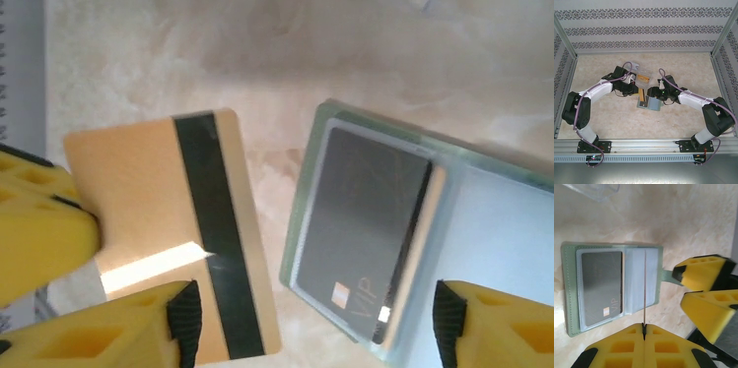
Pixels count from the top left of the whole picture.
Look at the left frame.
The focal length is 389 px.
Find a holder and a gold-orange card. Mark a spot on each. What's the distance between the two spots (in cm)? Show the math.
Holder: at (513, 238), depth ≈ 13.4 cm
Gold-orange card: at (138, 208), depth ≈ 12.2 cm
Difference in the image plane ≈ 12.5 cm
Depth difference = 13.4 - 12.2 = 1.2 cm
Straight-line distance = √(difference in the image plane² + depth difference²) = √(12.5² + 1.2²) = 12.6 cm
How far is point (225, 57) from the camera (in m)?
0.25
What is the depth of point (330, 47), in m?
0.19
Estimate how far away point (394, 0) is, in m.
0.17
